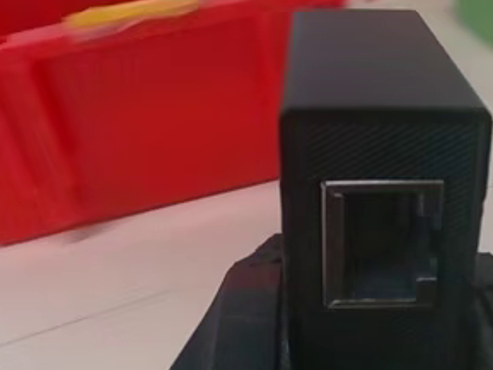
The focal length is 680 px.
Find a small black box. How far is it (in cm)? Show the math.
Pixel: (384, 125)
Edge pixels: (285, 275), (473, 275)
Span in pixels = 473 - 285 = 188 px
True span ≈ 1.9 cm
Distance from the camera = focal length · true span / span in pixels = 680 · 1.9 / 188 = 6.9 cm
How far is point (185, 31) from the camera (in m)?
0.243
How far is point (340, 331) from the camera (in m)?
0.071
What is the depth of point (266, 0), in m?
0.240
